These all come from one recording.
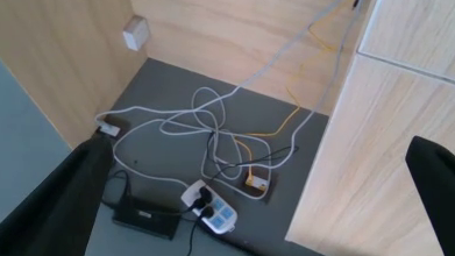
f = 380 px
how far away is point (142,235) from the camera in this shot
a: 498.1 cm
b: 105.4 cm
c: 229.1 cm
b
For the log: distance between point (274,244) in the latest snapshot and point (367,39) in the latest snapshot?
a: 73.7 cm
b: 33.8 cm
a
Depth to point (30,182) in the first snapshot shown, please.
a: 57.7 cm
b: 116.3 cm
b
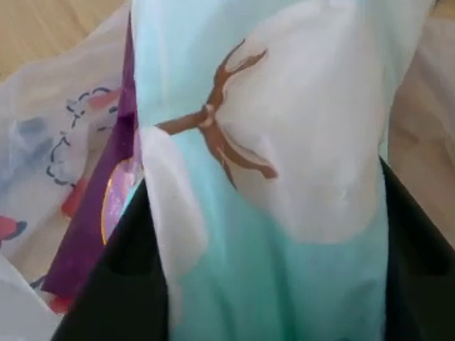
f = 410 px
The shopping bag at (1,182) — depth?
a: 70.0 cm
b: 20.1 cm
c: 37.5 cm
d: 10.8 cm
b
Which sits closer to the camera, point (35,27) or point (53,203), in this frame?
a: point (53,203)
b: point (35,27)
a
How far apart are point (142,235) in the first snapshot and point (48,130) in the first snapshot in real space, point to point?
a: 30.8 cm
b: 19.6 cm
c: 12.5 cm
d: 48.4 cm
d
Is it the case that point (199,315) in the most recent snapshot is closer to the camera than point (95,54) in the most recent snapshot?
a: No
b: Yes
b
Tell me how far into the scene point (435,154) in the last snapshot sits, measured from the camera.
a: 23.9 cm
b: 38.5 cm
a
